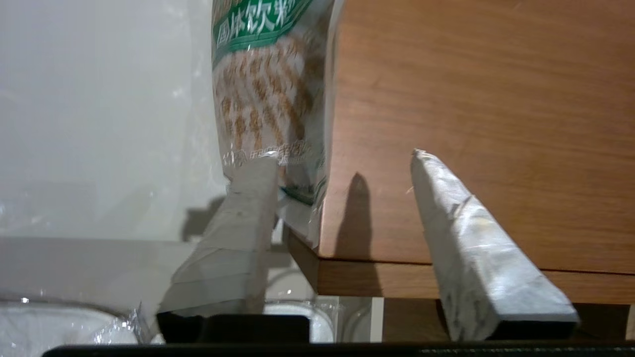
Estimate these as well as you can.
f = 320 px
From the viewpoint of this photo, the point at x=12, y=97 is 28 cm away.
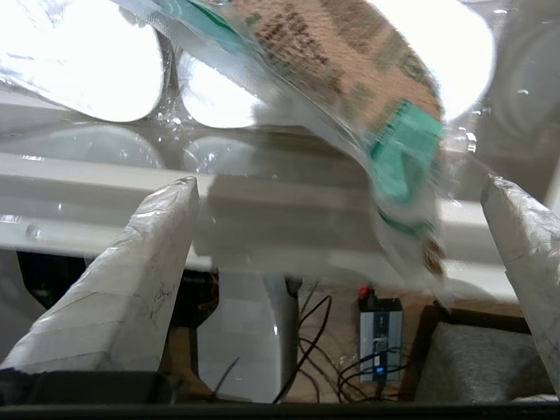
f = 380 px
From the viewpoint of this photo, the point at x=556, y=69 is 23 cm away.
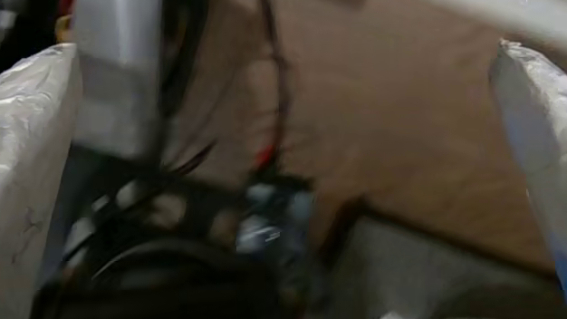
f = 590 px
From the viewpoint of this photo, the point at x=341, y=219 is 102 cm away.
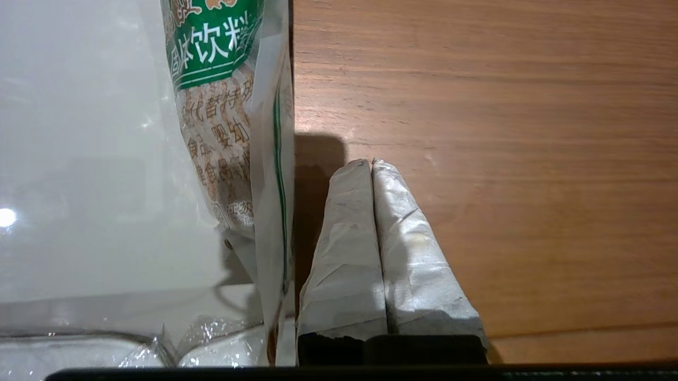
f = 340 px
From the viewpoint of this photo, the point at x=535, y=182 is 17 cm away.
